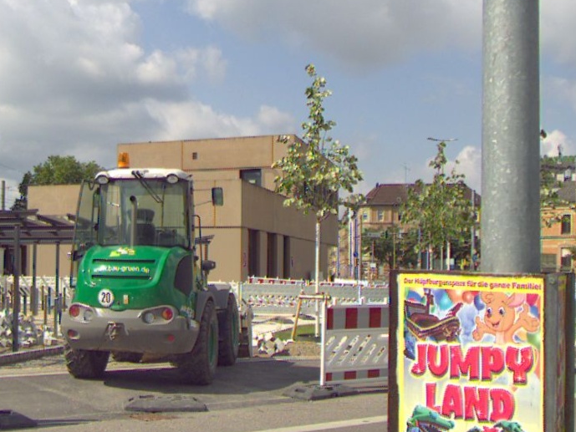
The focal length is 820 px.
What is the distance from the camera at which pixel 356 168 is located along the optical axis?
18.8 metres

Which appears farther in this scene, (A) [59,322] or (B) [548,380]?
(B) [548,380]

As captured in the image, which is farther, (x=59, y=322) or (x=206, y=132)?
(x=206, y=132)

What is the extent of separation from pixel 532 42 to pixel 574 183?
35652mm

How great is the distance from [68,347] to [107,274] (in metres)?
1.03

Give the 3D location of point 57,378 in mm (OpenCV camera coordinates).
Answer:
(-2845, 1943, 9878)

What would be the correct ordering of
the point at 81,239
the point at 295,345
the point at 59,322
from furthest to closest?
1. the point at 295,345
2. the point at 81,239
3. the point at 59,322

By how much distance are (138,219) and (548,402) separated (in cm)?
500

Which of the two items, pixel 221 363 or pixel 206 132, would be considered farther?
pixel 206 132

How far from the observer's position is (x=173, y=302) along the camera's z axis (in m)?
9.73

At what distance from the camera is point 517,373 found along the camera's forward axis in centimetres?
1234

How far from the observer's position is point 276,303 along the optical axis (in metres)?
27.8

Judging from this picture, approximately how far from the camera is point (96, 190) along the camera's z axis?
421 inches

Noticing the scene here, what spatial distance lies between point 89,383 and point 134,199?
7.73 ft

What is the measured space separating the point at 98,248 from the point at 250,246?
23.6 meters

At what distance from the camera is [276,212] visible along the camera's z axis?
37.1 metres

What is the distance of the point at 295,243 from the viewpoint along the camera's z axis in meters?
41.3

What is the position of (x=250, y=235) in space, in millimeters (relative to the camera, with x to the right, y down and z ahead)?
(-1579, 744, 33543)

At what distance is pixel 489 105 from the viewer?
3.16 metres

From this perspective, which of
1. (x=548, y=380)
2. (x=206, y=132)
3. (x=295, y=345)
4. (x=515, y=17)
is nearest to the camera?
(x=515, y=17)

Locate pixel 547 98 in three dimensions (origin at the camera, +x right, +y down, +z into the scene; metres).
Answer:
(0.82, -0.37, 2.98)

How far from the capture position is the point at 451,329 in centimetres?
302

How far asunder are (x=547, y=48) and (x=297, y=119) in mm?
16026
